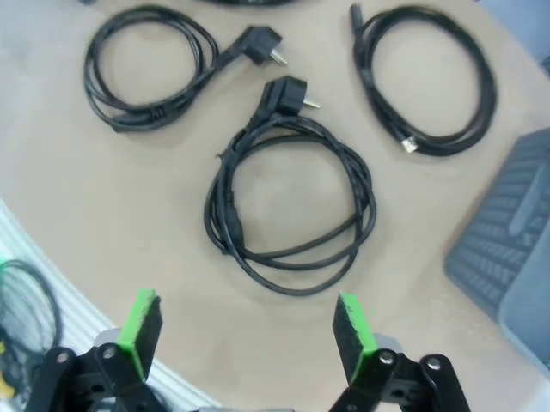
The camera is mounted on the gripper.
d(the surface at (407, 226), the surface at (536, 140)) (m):
0.175
depth reading for the surface at (407, 226) (m):
0.296
the surface at (393, 205) camera depth (m):
0.296
the surface at (536, 186) observed depth (m):
0.203
